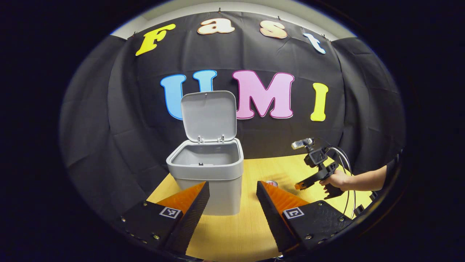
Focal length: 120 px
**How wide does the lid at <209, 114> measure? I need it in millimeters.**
196 millimeters.

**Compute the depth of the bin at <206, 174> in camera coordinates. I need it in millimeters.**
250 millimeters.

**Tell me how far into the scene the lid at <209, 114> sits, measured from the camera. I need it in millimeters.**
400 millimeters.

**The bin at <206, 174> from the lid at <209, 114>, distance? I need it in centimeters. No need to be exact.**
24 centimeters.

